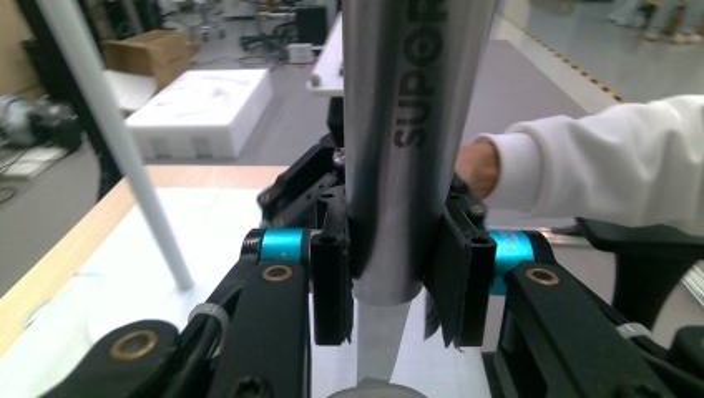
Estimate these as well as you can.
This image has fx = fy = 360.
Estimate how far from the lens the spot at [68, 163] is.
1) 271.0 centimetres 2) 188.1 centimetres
2
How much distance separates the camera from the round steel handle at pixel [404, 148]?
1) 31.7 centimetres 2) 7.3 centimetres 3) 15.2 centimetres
2
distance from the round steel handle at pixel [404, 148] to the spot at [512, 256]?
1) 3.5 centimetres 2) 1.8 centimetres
1
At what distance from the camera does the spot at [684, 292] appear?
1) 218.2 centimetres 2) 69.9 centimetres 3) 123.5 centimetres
3
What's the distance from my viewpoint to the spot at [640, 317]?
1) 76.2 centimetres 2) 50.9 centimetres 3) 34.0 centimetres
2
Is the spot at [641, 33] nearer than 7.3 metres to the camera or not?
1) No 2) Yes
2
